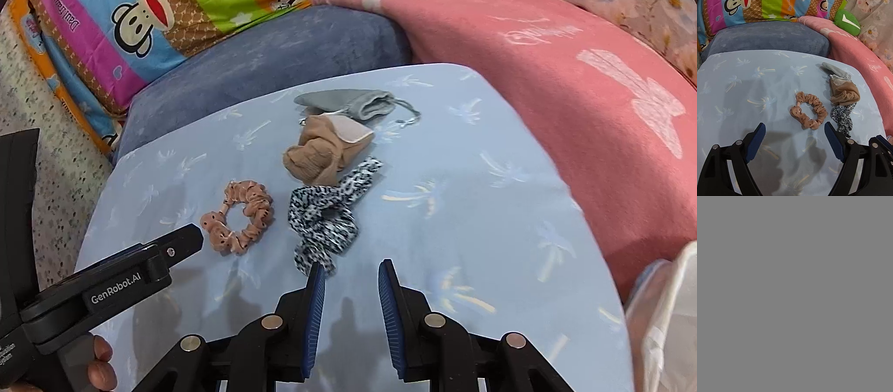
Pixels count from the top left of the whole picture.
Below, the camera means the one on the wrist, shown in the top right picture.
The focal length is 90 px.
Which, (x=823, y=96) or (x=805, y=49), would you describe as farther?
(x=805, y=49)

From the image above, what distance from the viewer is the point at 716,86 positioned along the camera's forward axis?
0.17 metres

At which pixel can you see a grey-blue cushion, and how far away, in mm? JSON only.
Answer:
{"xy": [769, 39], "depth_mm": 346}

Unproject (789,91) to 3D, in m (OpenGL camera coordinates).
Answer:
(-0.012, 0.015, -0.200)

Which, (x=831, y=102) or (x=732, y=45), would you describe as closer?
(x=831, y=102)

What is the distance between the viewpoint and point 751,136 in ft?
0.26

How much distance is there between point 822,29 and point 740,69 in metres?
0.61

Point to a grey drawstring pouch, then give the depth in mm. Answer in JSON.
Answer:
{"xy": [836, 70], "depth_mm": 241}

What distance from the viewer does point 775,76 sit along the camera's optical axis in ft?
0.71

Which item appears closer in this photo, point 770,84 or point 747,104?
point 747,104

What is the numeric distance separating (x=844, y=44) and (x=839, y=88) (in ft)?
1.39

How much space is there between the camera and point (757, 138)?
8.5cm

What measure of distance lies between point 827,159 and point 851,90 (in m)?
0.15

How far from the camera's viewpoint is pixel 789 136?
151 millimetres

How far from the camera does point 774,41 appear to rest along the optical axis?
0.36 metres

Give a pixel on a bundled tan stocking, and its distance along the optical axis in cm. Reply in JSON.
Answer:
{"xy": [844, 91], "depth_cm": 17.1}

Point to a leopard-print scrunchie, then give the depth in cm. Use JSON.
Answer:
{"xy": [842, 117], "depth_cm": 17.2}

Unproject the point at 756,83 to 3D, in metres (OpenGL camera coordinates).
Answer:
(-0.086, 0.031, -0.194)

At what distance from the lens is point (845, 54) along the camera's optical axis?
435 millimetres

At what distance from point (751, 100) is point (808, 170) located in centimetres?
17.0

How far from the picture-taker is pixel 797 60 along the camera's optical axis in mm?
265

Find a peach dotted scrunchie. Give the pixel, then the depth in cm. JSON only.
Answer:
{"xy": [809, 110], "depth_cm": 18.5}
